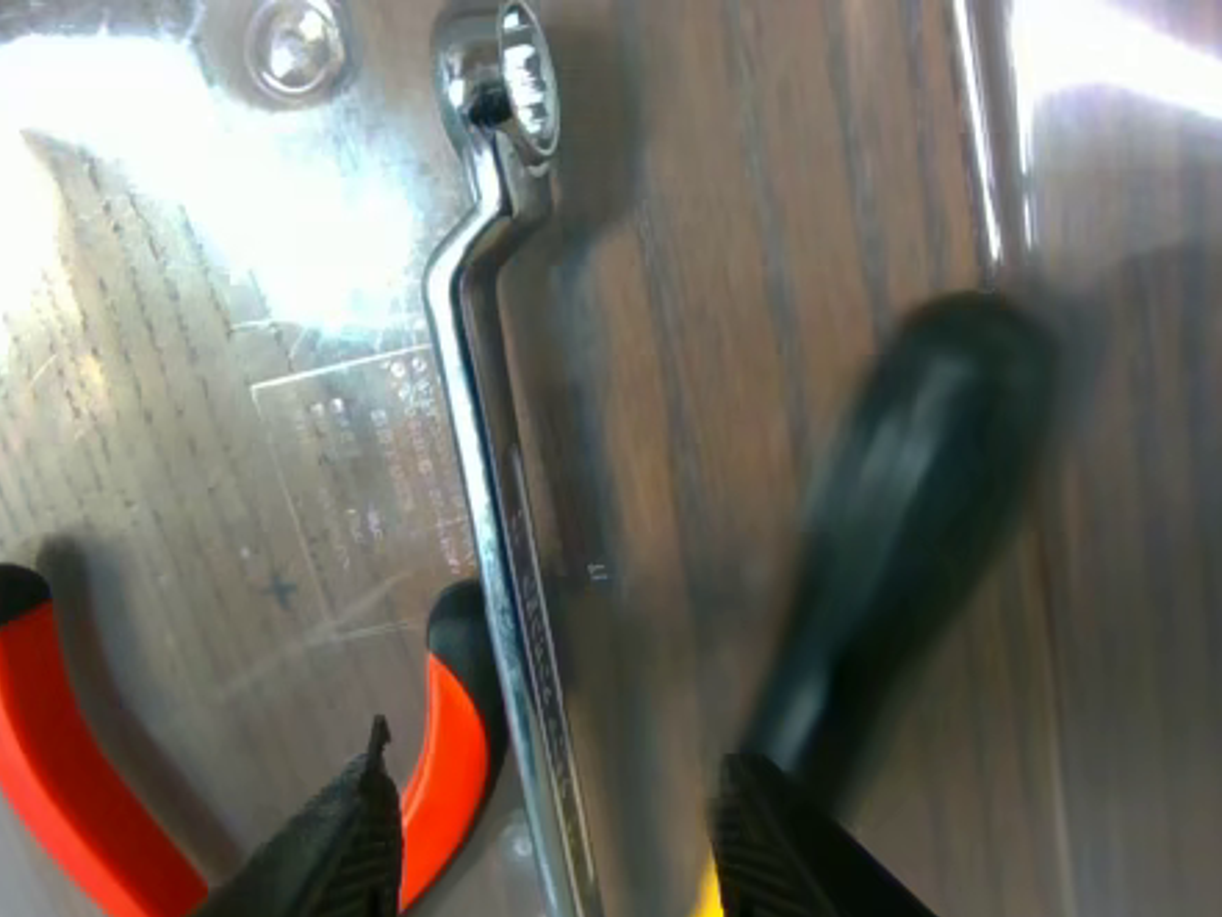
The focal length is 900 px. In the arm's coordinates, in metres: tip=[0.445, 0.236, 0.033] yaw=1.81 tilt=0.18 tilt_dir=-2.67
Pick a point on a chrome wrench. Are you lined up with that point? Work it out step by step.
Chrome wrench: pixel (497, 78)
Where the gripper would land: (566, 658)
Error right in the picture ~ -0.008 m
Error up in the picture ~ 0.079 m
Picture right, in the arm's axes = (cos(yaw), sin(yaw)) = (cos(1.81), sin(1.81)) = (-0.237, 0.972)
Picture up, in the arm's axes = (-sin(yaw), cos(yaw)) = (-0.972, -0.237)
Move = error right * picture right + error up * picture up = -0.008 * (-0.237, 0.972) + 0.079 * (-0.972, -0.237) = (-0.075, -0.026) m
Goal = tip + move = (0.445, 0.236) + (-0.075, -0.026) = (0.370, 0.210) m
Distance to move = sqrt((-0.075)**2 + (-0.026)**2) = 0.079 m
Lined up (within 0.02 m)? 0.079 >= 0.02, so no
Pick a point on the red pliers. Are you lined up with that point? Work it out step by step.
Red pliers: pixel (73, 802)
Where the gripper would land: (566, 658)
Error right in the picture ~ -0.073 m
Error up in the picture ~ -0.020 m
Picture right, in the arm's axes = (cos(yaw), sin(yaw)) = (cos(1.81), sin(1.81)) = (-0.237, 0.972)
Picture up, in the arm's axes = (-sin(yaw), cos(yaw)) = (-0.972, -0.237)
Move = error right * picture right + error up * picture up = -0.073 * (-0.237, 0.972) + (-0.020) * (-0.972, -0.237) = (0.037, -0.066) m
Goal = tip + move = (0.445, 0.236) + (0.037, -0.066) = (0.482, 0.170) m
Distance to move = sqrt(0.037**2 + (-0.066)**2) = 0.076 m
Lined up (within 0.02 m)? 0.076 >= 0.02, so no
